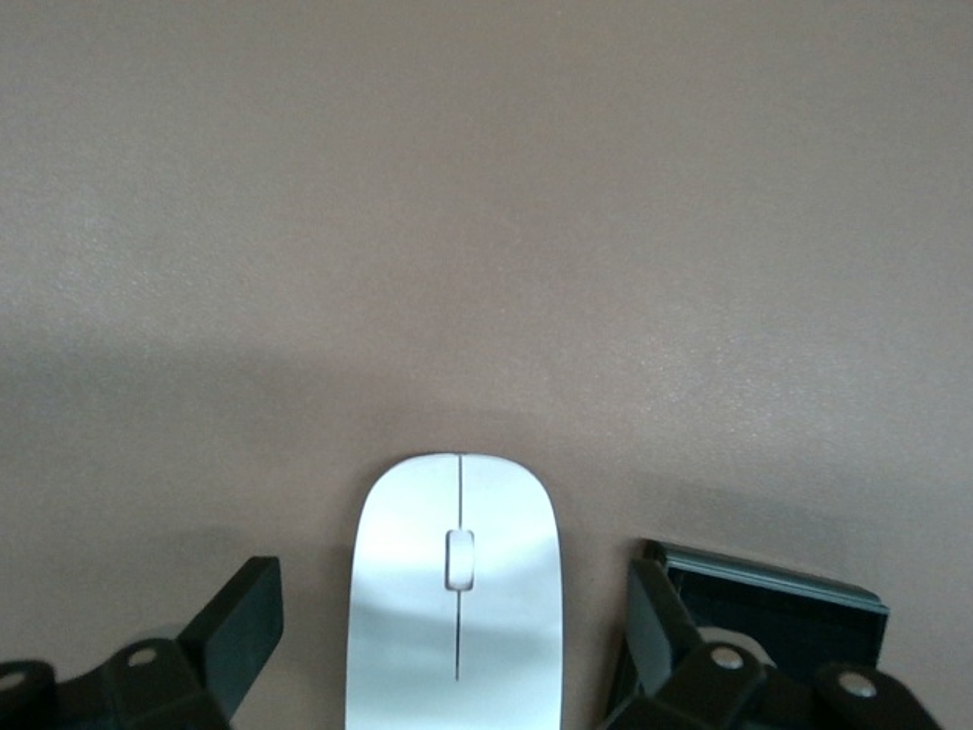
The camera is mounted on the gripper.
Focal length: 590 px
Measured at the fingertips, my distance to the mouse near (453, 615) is 1.8cm.
